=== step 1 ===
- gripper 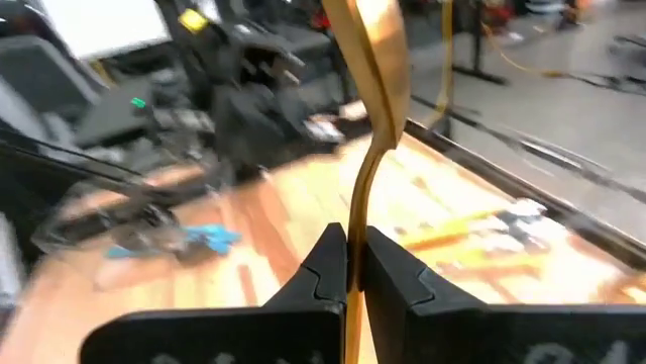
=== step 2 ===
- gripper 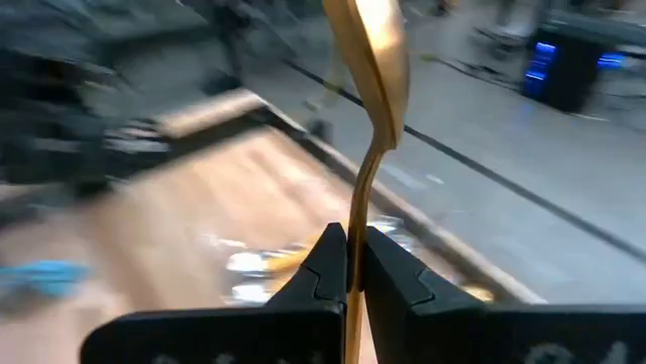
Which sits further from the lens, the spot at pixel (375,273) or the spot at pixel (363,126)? The spot at pixel (363,126)
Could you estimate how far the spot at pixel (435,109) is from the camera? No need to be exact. 243 cm
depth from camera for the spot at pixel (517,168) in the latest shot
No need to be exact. 191 cm
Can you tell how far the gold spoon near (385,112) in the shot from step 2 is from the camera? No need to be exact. 8 cm
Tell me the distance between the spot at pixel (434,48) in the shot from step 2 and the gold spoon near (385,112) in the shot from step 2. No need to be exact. 376 cm
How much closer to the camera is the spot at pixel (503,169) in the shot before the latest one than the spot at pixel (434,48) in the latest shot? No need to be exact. 291 cm
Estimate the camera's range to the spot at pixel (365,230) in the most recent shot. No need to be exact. 10 cm
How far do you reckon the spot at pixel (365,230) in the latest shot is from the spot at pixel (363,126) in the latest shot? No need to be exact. 222 cm
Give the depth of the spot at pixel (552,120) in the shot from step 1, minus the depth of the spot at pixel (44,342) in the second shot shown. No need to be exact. 186 cm
